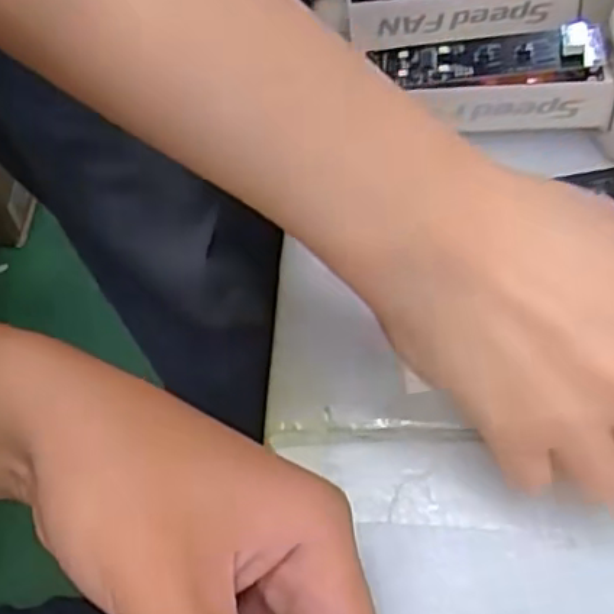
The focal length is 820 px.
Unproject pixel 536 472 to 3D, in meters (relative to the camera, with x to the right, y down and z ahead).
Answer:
(0.068, 0.049, 0.245)

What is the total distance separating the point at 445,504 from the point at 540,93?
0.163 metres

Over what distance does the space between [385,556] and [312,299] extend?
0.096 m

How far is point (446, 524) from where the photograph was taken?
268mm

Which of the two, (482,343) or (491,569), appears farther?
(491,569)

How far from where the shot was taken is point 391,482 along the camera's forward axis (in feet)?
0.896

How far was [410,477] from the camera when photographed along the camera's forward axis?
0.274 m

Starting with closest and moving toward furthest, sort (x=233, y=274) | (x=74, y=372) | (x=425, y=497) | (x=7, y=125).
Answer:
(x=74, y=372), (x=425, y=497), (x=7, y=125), (x=233, y=274)

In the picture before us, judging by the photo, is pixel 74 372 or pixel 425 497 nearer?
pixel 74 372

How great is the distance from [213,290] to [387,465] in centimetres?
45.6

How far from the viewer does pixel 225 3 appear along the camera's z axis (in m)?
0.188

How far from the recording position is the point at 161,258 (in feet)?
2.124

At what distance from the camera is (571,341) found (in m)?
0.212

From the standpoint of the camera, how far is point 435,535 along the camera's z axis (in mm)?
266

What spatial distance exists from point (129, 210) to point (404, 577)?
1.259ft

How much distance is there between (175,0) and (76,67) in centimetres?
3.0

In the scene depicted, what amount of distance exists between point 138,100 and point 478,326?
10.4cm

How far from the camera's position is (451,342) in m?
0.218

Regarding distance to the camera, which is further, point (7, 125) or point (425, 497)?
point (7, 125)

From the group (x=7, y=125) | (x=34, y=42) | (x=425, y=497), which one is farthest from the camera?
(x=7, y=125)

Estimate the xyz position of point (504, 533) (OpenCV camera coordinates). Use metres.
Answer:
(0.063, 0.072, 0.265)

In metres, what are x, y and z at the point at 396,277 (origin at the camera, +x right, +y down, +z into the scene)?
(0.023, -0.008, 0.208)

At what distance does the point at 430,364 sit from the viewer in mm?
226
